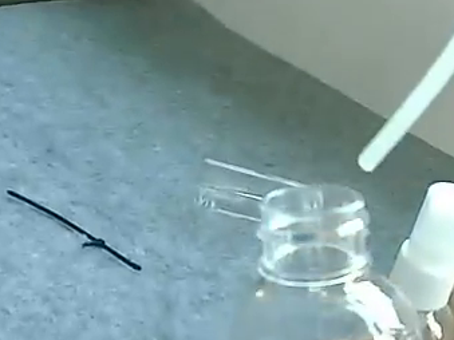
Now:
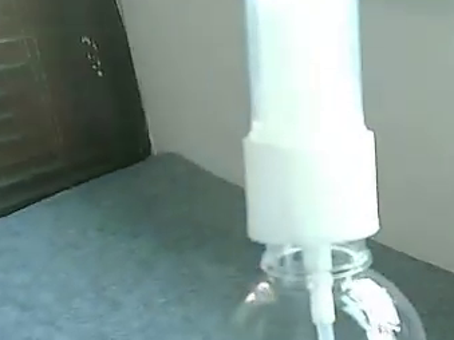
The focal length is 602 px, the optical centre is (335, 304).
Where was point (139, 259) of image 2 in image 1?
[132, 72]
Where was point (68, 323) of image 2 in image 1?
[51, 106]
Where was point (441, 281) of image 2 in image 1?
[431, 156]
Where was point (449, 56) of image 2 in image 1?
out of view
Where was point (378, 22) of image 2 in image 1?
out of view
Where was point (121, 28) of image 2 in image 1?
out of view
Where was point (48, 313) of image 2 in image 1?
[30, 94]
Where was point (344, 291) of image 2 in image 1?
moved
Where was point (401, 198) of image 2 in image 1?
[409, 67]
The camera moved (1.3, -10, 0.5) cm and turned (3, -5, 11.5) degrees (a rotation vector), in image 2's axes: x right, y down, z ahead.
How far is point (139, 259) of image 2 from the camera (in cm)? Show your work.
In image 1: (132, 72)
Lens distortion: small
Corrected for the turn = (132, 72) rotated by (-3, 5, -11.5) degrees = (155, 151)
Shift in y = 151 - 259 = -108 px
Pixels from centre = 151 - 304 = -153 px
Depth = (focal length * move down - pixels from centre * move ahead) / shift = (602 * (-10) - (-153) * 0.5) / (-108) = (-6020 - (-76.5)) / (-108) = -5943.5 / (-108) = 55.0 cm
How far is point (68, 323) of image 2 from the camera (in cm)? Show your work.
In image 1: (51, 106)
Lens distortion: small
Corrected for the turn = (51, 106) rotated by (-3, 5, -11.5) degrees = (87, 199)
Shift in y = 199 - 323 = -124 px
Pixels from centre = 199 - 304 = -105 px
Depth = (focal length * move down - pixels from centre * move ahead) / shift = (602 * (-10) - (-105) * 0.5) / (-124) = (-6020 - (-52.5)) / (-124) = -5967.5 / (-124) = 48.1 cm
